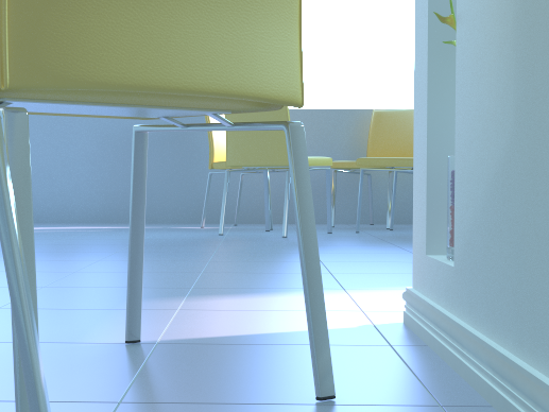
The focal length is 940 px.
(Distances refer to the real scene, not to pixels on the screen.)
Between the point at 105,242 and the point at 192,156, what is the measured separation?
2023 mm

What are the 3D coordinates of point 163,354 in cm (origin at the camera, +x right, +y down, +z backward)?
(-16, 21, -133)

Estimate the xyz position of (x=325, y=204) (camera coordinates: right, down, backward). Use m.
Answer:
(0.31, -0.01, -5.89)

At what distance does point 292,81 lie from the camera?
107 centimetres

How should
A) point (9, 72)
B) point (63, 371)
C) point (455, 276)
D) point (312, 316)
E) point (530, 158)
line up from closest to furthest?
1. point (9, 72)
2. point (530, 158)
3. point (312, 316)
4. point (63, 371)
5. point (455, 276)

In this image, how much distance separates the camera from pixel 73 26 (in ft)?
2.94

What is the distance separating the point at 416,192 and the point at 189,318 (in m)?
0.46

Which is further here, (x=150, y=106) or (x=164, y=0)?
(x=150, y=106)

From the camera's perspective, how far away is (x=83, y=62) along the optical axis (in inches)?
35.5

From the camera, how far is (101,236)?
173 inches

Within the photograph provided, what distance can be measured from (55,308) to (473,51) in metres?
0.99

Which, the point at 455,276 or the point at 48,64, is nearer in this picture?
the point at 48,64

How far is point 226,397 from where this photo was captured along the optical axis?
3.49ft

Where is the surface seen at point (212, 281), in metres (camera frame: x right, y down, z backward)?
(-0.15, 0.19, -2.34)

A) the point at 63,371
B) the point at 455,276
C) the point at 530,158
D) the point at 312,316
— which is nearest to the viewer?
the point at 530,158

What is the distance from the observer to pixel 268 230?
4.91 metres

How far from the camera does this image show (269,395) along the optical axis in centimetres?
108

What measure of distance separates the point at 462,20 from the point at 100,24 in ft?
1.81

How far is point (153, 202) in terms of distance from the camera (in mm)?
5865

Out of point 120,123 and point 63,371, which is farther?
point 120,123

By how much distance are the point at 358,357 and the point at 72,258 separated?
6.20 ft

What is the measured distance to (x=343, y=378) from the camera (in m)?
1.18

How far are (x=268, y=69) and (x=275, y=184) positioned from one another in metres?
4.84
